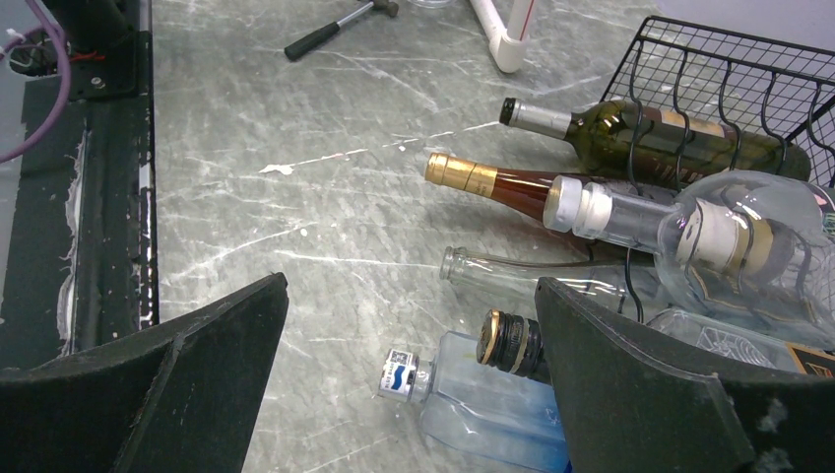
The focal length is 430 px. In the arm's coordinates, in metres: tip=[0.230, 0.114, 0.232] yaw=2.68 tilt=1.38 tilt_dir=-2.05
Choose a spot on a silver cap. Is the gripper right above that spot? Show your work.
Silver cap: pixel (560, 211)
Spot straight below the gripper: (401, 377)
Error right in the picture ≈ 0.089 m
Error up in the picture ≈ 0.077 m
Picture right, in the arm's axes = (cos(yaw), sin(yaw)) = (cos(2.68), sin(2.68)) = (-0.895, 0.445)
Picture up, in the arm's axes = (-sin(yaw), cos(yaw)) = (-0.445, -0.895)
Move = error right × picture right + error up × picture up = 0.089 × (-0.895, 0.445) + 0.077 × (-0.445, -0.895) = (-0.114, -0.029) m
Goal = tip + move = (0.230, 0.114) + (-0.114, -0.029) = (0.116, 0.085) m
Length of the move = √((-0.114)² + (-0.029)²) = 0.118 m
Lined up (within 0.02 m)? 0.118 ≥ 0.02, so no
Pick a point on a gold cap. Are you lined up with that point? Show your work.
Gold cap: pixel (462, 174)
Spot straight below the gripper: (401, 377)
Error right in the picture ≈ 0.050 m
Error up in the picture ≈ 0.178 m
Picture right, in the arm's axes = (cos(yaw), sin(yaw)) = (cos(2.68), sin(2.68)) = (-0.895, 0.445)
Picture up, in the arm's axes = (-sin(yaw), cos(yaw)) = (-0.445, -0.895)
Move = error right × picture right + error up × picture up = 0.050 × (-0.895, 0.445) + 0.178 × (-0.445, -0.895) = (-0.124, -0.137) m
Goal = tip + move = (0.230, 0.114) + (-0.124, -0.137) = (0.106, -0.023) m
Length of the move = √((-0.124)² + (-0.137)²) = 0.185 m
Lined up (within 0.02 m)? 0.185 ≥ 0.02, so no
